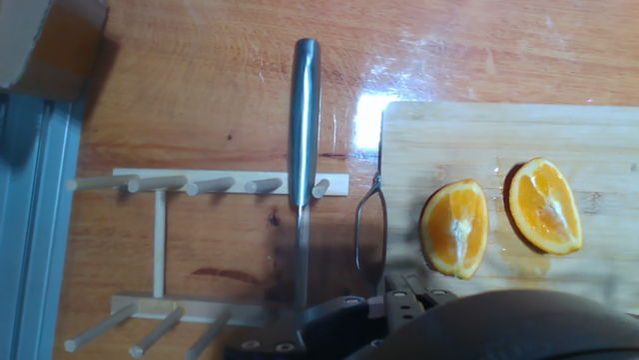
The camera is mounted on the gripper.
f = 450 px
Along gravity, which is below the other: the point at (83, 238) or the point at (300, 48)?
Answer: the point at (83, 238)
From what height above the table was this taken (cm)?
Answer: 41.3 cm
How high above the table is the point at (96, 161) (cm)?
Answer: 0.0 cm
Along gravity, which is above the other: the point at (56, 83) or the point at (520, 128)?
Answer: the point at (56, 83)
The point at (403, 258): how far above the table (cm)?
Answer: 1.6 cm
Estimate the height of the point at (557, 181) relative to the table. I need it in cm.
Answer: 4.5 cm
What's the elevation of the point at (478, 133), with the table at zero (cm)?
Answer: 1.7 cm
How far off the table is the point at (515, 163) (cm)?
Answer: 1.7 cm
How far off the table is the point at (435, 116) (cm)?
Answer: 1.8 cm
